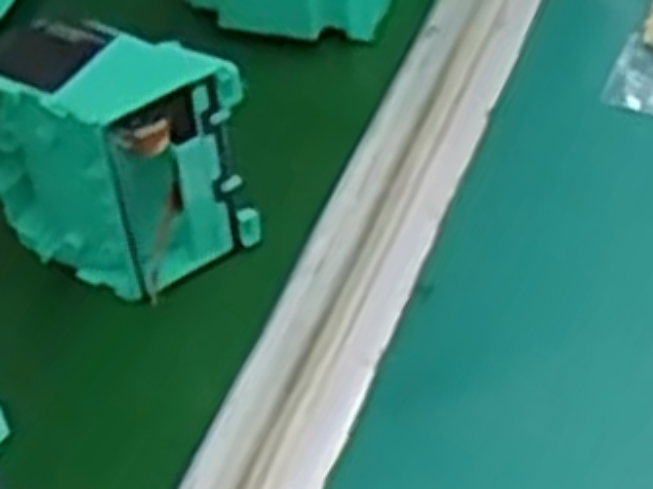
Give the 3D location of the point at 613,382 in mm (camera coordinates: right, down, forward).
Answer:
(82, 40, 403)

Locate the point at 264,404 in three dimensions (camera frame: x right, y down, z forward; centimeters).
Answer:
(-1.7, 4.5, 40.2)

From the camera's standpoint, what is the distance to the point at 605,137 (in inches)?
18.57

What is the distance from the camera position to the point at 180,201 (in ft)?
1.412

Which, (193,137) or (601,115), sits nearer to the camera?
(193,137)

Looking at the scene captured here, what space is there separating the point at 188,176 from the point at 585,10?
0.565ft

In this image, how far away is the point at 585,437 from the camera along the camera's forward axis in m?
0.389

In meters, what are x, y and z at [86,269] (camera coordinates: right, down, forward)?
(-0.073, 0.008, 0.445)

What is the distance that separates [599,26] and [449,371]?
163mm

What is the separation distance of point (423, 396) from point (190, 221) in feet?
0.299

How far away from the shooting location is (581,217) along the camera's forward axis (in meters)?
0.446

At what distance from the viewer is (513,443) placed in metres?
0.388

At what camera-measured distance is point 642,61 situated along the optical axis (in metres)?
0.486

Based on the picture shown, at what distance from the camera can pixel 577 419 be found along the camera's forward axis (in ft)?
1.295

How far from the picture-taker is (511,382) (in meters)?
0.404

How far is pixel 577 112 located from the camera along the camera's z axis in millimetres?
482

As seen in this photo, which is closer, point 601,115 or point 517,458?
point 517,458

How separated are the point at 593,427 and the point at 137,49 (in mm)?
166

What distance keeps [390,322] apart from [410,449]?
45mm

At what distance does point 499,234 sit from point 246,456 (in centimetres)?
11.0
